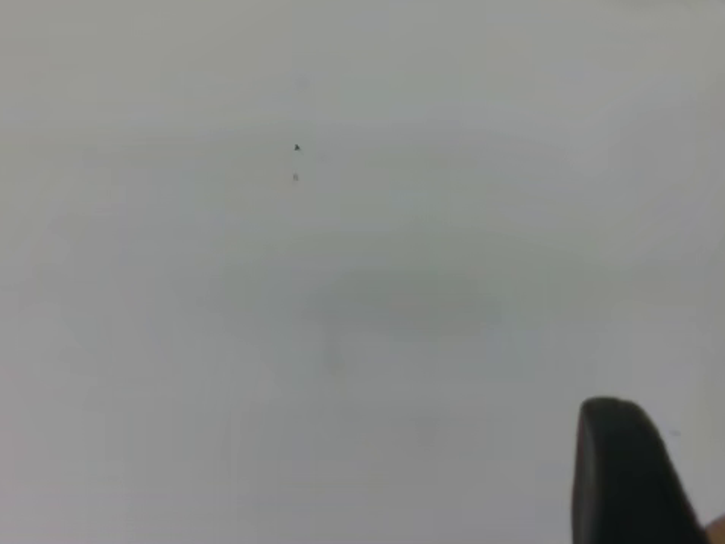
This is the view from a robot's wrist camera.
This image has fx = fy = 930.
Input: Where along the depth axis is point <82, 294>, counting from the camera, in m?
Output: Approximately 0.542 m
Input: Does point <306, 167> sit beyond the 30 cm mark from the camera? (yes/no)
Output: Yes
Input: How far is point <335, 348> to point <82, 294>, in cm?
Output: Approximately 14.9 cm
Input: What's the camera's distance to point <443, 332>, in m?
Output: Approximately 0.520 m
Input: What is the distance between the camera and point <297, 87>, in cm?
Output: Approximately 59.0 cm
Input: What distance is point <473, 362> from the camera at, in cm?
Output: Approximately 51.2 cm
